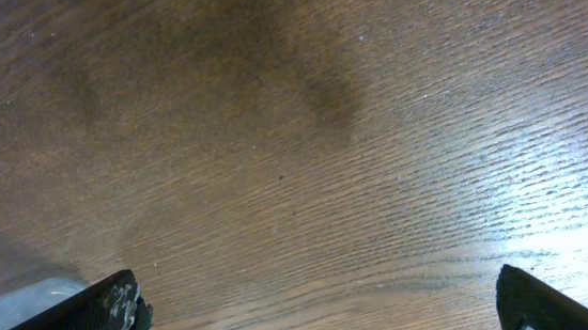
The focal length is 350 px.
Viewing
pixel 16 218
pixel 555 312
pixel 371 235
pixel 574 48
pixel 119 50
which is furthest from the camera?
pixel 16 218

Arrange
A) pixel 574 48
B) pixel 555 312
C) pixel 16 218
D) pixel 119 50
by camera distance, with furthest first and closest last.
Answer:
pixel 16 218 > pixel 119 50 > pixel 574 48 > pixel 555 312

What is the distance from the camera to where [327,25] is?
127 millimetres

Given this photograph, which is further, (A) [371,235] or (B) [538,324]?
(A) [371,235]

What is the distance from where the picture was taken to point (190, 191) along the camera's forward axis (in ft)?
0.534

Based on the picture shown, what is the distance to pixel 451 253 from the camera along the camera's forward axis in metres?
0.159

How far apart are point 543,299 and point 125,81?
0.513 feet

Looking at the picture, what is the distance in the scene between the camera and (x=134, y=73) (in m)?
0.143

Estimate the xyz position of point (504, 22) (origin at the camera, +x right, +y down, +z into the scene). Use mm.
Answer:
(75, -51, 120)

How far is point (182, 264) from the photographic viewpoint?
0.592 ft

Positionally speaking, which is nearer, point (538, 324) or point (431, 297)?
point (538, 324)

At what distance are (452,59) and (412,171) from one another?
0.047 metres

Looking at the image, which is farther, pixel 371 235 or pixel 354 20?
pixel 371 235

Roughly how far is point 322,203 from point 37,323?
11.0 cm

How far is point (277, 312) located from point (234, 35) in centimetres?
14.0

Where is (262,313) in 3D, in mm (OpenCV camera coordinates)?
(-17, 80, 188)

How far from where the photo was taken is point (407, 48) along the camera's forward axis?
0.127 meters

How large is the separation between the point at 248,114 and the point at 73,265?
13.3 centimetres

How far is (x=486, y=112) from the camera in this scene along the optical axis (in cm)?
13.3

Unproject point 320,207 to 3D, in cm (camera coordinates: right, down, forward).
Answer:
(1.2, 1.9, 15.8)

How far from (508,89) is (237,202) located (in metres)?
0.122

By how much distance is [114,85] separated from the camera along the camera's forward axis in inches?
5.77

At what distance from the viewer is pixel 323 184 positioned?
153 millimetres
